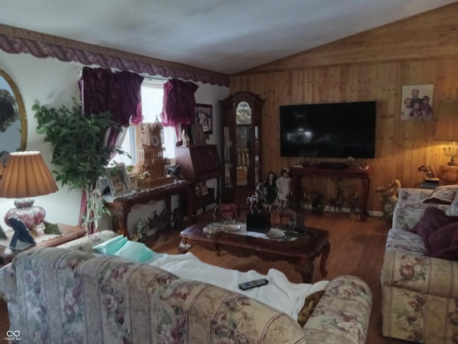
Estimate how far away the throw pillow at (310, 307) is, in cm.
161.5
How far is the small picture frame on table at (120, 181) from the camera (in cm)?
368.4
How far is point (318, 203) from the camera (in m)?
5.398
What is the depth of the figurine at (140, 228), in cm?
412.9
